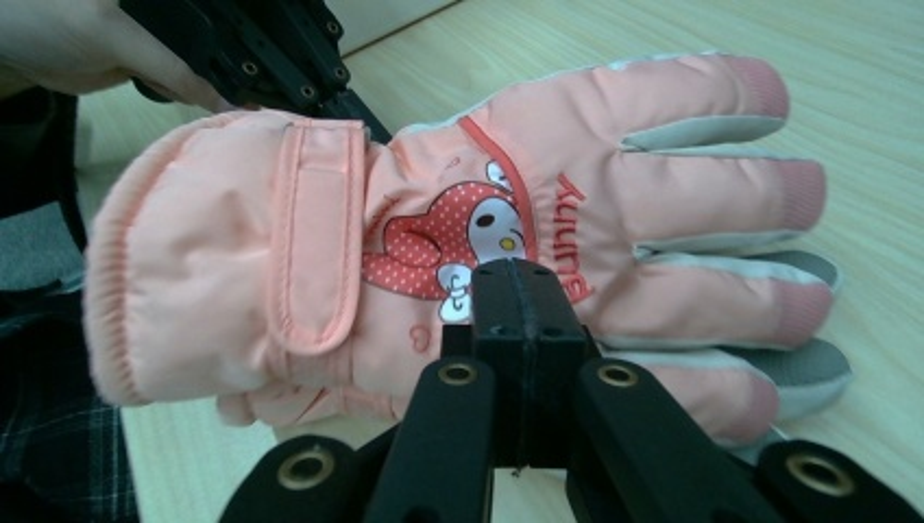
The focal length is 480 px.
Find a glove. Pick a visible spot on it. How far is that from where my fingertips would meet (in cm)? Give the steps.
Where the fingertips would meet: at (498, 289), depth ≈ 11.2 cm
Glove: at (293, 238), depth ≈ 11.7 cm
Forward = object depth − fingertip depth = 11.7 − 11.2 = 0.5 cm
Right of the fingertips ≈ -5.0 cm
Down from the fingertips ≈ -1.2 cm
Distance = √(forward² + right² + down²) = √(0.5² + (-5.0)² + (-1.2)²) = 5.2 cm
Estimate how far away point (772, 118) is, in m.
0.122
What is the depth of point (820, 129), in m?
0.233
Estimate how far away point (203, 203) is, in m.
0.114
